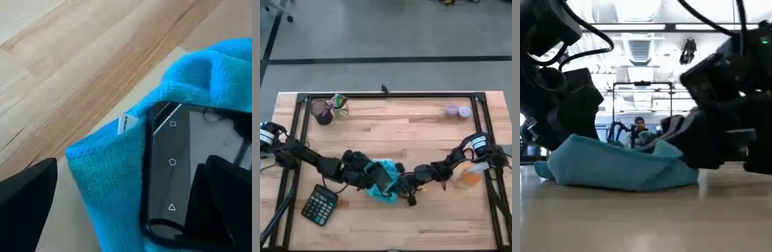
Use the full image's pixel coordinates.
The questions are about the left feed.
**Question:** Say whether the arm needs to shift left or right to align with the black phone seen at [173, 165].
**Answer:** Right

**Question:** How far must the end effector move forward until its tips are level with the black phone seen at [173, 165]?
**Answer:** Approx. 0.2 inches

